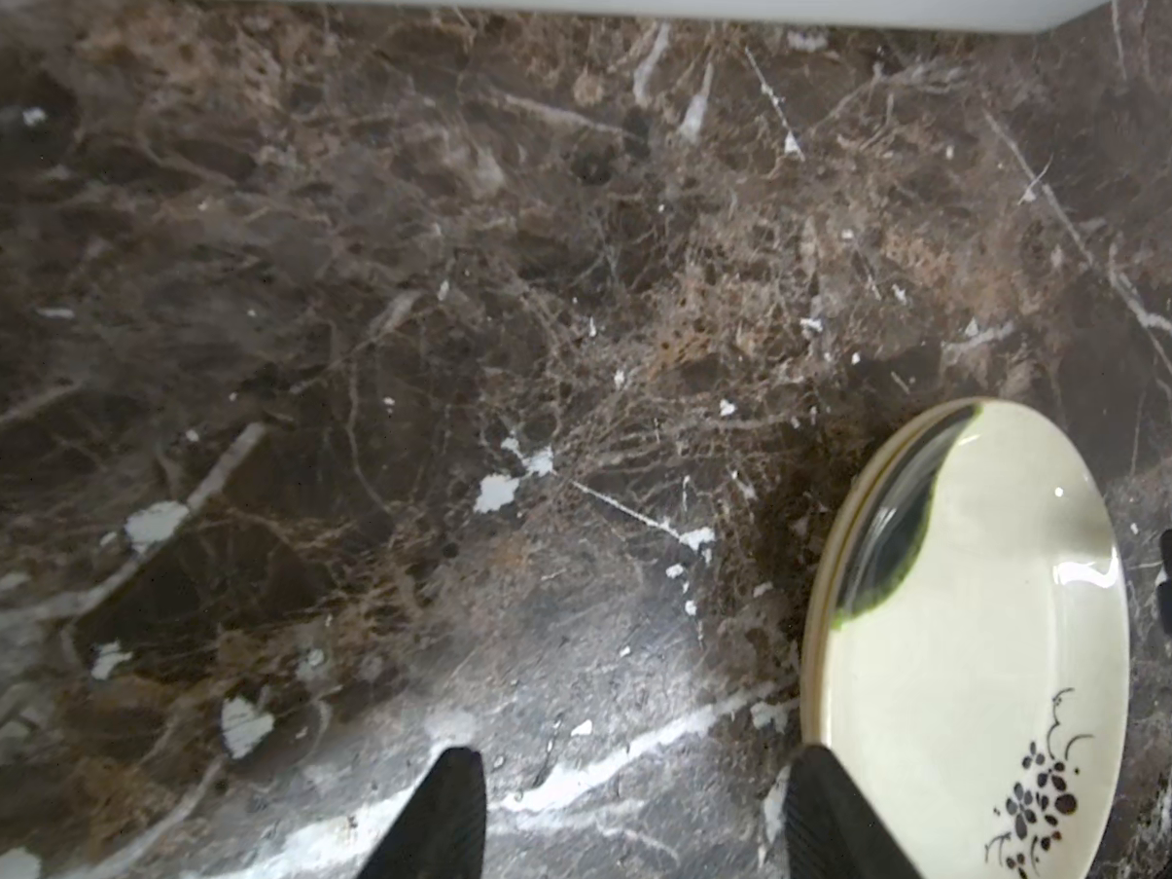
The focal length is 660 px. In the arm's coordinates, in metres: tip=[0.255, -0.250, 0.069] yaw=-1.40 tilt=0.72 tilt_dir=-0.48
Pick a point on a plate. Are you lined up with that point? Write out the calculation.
Plate: pixel (969, 599)
Spot straight below the gripper: (499, 677)
Gap right in the picture ≈ 0.157 m
Gap up in the picture ≈ 0.003 m
Picture right, in the arm's axes = (cos(yaw), sin(yaw)) = (cos(-1.40), sin(-1.40)) = (0.170, -0.985)
Picture up, in the arm's axes = (-sin(yaw), cos(yaw)) = (0.985, 0.170)
Move = gap right × picture right + gap up × picture up = 0.157 × (0.170, -0.985) + 0.003 × (0.985, 0.170) = (0.030, -0.154) m
New position = tip + move = (0.255, -0.250) + (0.030, -0.154) = (0.285, -0.404) m
Length of the move = √(0.030² + (-0.154)²) = 0.157 m
Lined up (within 0.02 m)? 0.157 ≥ 0.02, so no
